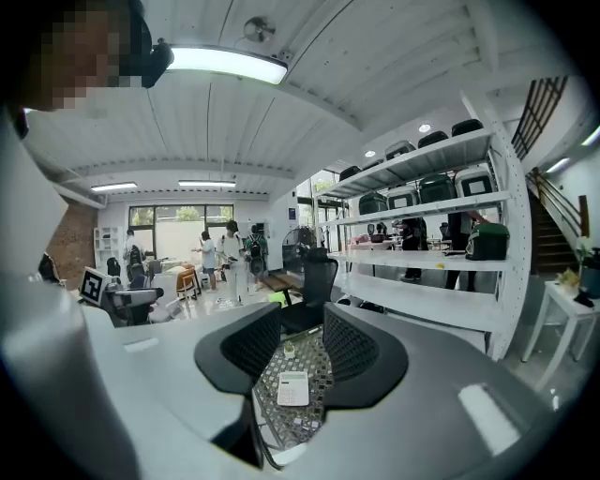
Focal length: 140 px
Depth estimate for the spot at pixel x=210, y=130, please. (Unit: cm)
155 cm from the camera.
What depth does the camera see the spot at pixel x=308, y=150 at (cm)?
Depth: 242 cm.
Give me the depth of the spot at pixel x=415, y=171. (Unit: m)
Maybe 1.10 m.
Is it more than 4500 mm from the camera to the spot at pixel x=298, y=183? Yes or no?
No.
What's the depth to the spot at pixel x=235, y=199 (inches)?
It's roughly 170 in from the lens.
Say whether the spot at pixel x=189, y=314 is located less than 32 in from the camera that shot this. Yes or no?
No.
